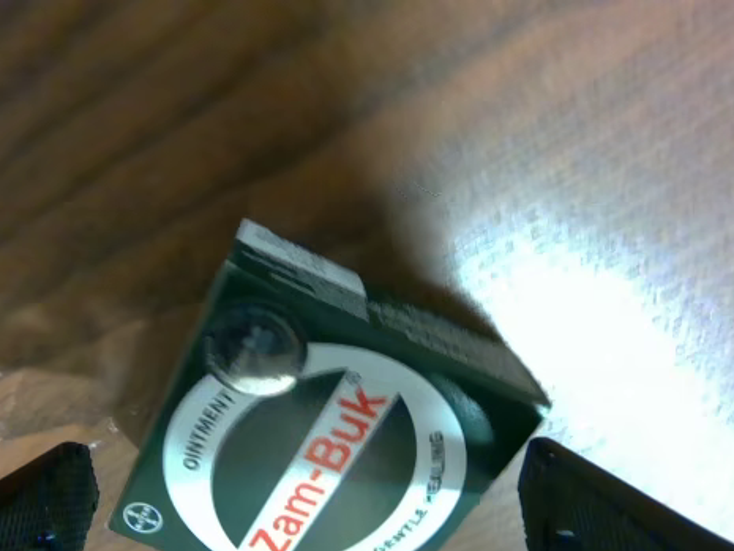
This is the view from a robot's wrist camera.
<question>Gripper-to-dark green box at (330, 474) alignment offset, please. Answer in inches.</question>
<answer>0.3 inches to the right, 0.0 inches down</answer>
